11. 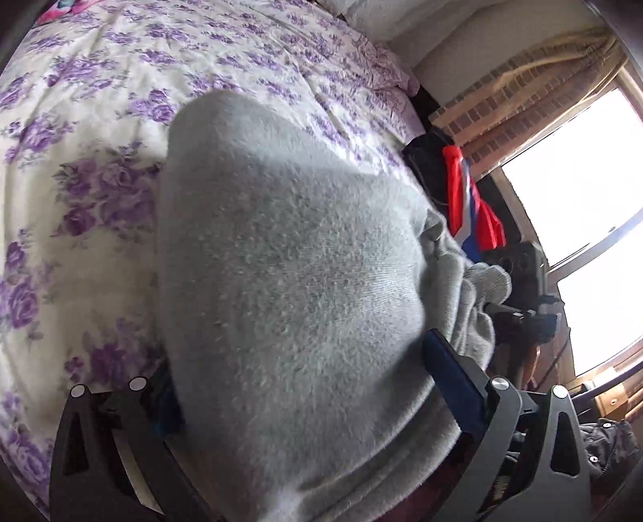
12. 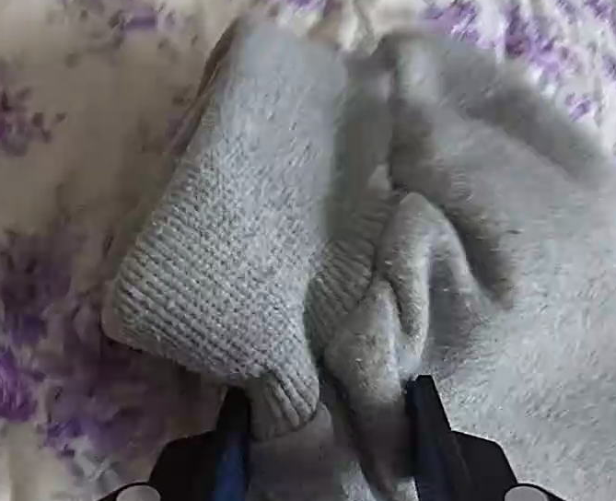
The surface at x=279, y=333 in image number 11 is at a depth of 7.2 cm.
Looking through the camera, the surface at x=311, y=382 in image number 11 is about 7.4 cm away.
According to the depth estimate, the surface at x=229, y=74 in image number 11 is 21.4 cm from the camera.
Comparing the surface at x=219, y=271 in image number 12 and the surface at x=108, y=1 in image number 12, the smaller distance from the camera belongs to the surface at x=219, y=271 in image number 12.
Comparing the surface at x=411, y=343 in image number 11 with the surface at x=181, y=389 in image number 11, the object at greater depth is the surface at x=411, y=343 in image number 11.
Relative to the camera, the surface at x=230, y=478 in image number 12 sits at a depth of 9.0 cm.
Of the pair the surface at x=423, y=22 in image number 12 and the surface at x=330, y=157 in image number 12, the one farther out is the surface at x=423, y=22 in image number 12.
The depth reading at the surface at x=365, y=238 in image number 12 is 12.0 cm.
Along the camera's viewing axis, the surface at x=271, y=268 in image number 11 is 7.8 cm out.
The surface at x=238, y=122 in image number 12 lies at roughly 11.7 cm from the camera.
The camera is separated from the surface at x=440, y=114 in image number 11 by 68.3 cm.
